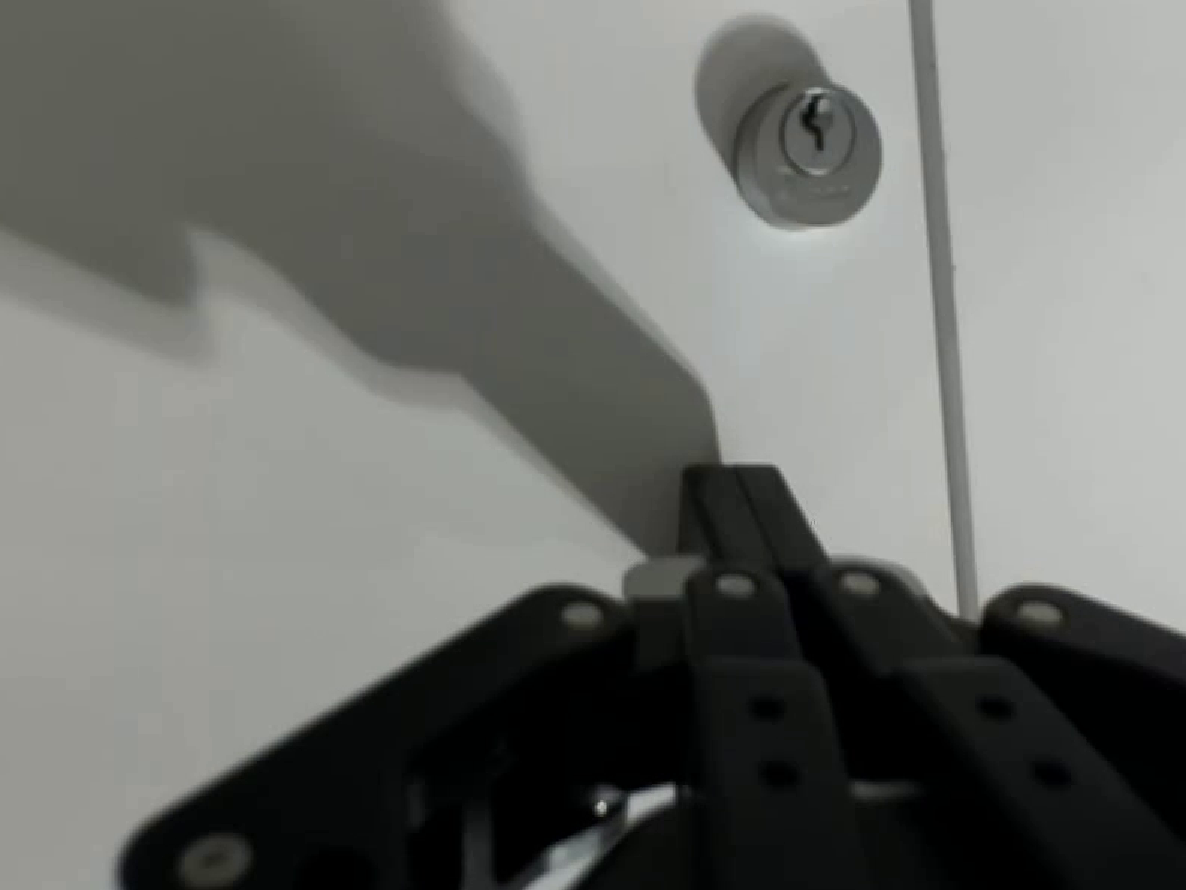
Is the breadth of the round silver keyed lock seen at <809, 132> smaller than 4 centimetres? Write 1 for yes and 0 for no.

1

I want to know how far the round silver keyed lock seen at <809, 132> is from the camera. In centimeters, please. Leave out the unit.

17.5

